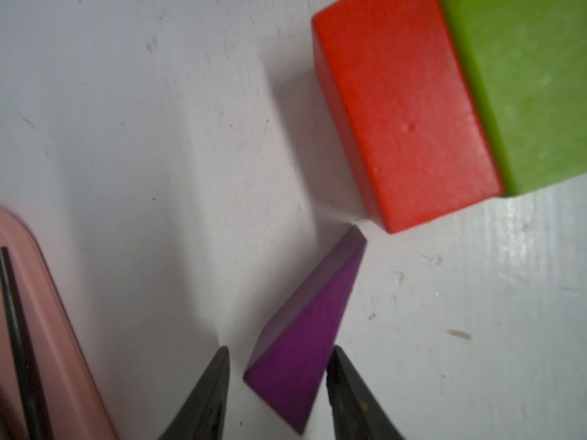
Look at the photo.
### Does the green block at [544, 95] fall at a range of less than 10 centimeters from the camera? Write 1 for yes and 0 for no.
1

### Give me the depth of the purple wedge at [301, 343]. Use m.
Roughly 0.077 meters from the viewpoint.

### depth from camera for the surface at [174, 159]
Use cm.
It's 10.5 centimeters away.

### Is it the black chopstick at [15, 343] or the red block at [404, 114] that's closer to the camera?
The red block is the nearer one.

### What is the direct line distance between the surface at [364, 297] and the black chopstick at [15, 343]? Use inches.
6.8 inches

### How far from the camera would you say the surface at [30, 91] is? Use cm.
Maybe 11.0 centimeters.

